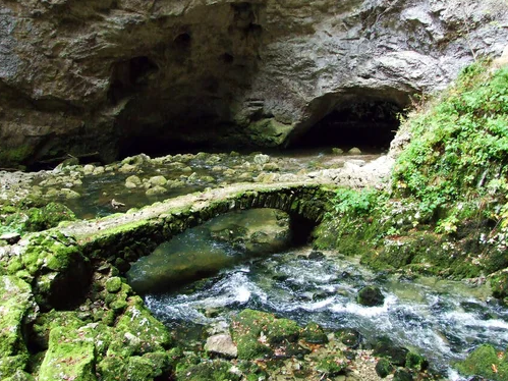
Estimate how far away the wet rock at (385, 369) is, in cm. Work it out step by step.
Endpoints: (379, 358), (389, 374)
Real size: about 18.6 cm
Apparent size = sqrt((389 - 379)^2 + (374 - 358)^2) = 19 px
Focal length: about 420 px
Depth = focal length * real size / apparent size = 420 * 18.6 / 19 = 411.2 cm
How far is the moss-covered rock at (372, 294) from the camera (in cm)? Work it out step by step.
Endpoints: (357, 296), (384, 296)
Real size: about 36.1 cm
Apparent size = 384 - 357 = 27 px
Depth = focal length * real size / apparent size = 420 * 36.1 / 27 = 561.6 cm
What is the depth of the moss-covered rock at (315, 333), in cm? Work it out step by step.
Endpoints: (299, 334), (326, 335)
Real size: about 30.7 cm
Apparent size = sqrt((326 - 299)^2 + (335 - 334)^2) = 27 px
Depth = focal length * real size / apparent size = 420 * 30.7 / 27 = 477.6 cm
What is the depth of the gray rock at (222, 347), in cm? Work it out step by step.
Endpoints: (203, 347), (236, 347)
Real size: about 36.3 cm
Apparent size = 236 - 203 = 33 px
Depth = focal length * real size / apparent size = 420 * 36.3 / 33 = 462.0 cm
